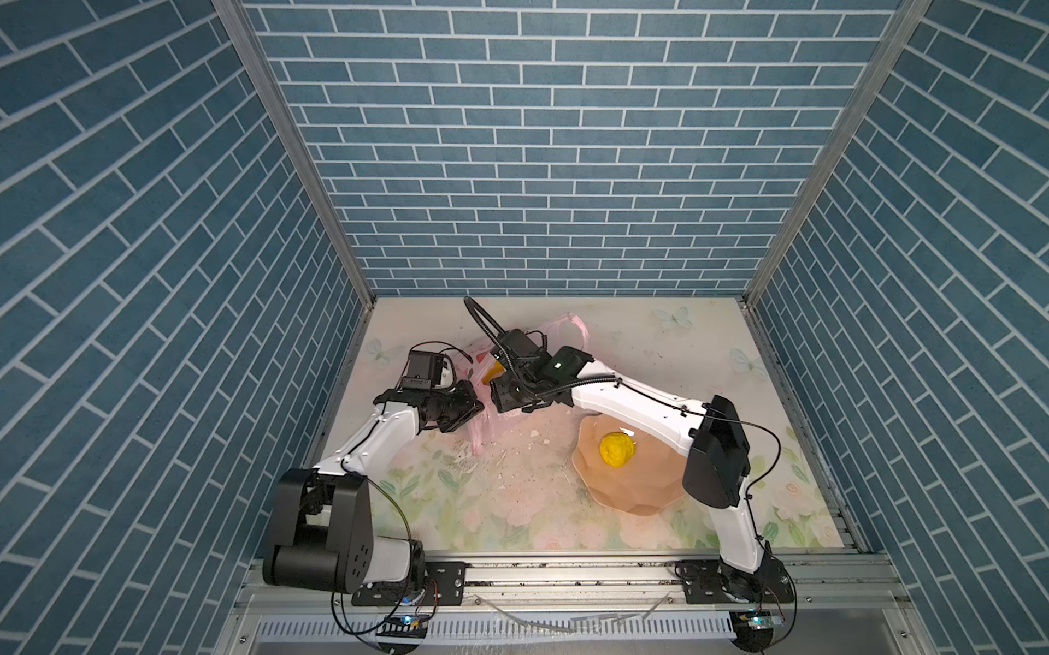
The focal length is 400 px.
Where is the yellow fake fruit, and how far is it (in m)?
(618, 448), 0.864 m
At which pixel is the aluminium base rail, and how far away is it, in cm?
(593, 585), 76.6 cm
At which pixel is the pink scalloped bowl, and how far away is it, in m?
(600, 477), 0.881 m
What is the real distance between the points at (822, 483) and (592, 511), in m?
0.528
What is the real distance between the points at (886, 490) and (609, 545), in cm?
55.2
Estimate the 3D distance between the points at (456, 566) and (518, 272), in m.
0.767
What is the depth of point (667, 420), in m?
0.519
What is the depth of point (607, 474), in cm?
88.0
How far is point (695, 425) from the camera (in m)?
0.509
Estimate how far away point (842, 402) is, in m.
0.904
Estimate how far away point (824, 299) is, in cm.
95.5
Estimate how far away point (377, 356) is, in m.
1.097
